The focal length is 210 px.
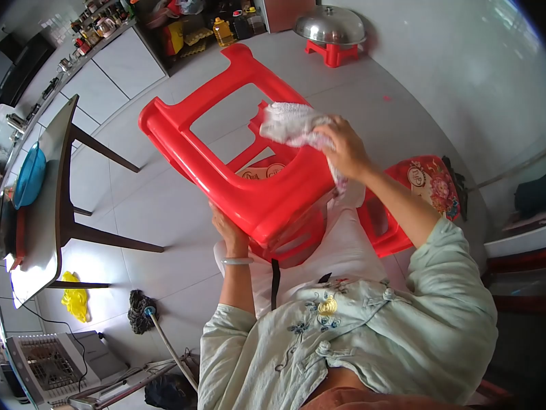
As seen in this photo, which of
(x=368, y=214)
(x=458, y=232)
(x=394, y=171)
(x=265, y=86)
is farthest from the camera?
(x=368, y=214)

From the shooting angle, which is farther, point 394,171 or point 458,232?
point 394,171

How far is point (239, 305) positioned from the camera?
396 mm

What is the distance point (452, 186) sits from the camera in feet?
1.942

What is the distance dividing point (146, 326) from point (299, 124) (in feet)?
4.694

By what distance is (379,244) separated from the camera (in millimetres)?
857

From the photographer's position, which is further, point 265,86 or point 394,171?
point 394,171

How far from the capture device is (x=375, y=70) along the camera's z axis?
1403mm

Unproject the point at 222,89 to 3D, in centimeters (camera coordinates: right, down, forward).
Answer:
(-11.2, -26.0, 41.6)

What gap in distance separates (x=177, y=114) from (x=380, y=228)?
0.888 m

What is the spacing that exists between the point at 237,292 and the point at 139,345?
138.1cm

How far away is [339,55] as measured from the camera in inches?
53.32

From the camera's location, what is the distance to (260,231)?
40.0 cm

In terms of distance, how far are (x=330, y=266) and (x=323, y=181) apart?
320 millimetres

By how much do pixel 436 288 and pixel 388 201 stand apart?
0.199 meters

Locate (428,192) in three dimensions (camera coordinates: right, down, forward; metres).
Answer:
(0.550, -0.045, 0.599)

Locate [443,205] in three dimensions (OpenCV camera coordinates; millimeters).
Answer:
(617, -1, 579)

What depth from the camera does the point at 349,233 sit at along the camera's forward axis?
0.684 m

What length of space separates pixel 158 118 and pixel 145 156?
1.228 meters

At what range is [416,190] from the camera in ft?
2.006

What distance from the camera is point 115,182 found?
138.1cm

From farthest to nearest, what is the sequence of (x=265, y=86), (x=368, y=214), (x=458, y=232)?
(x=368, y=214) → (x=265, y=86) → (x=458, y=232)
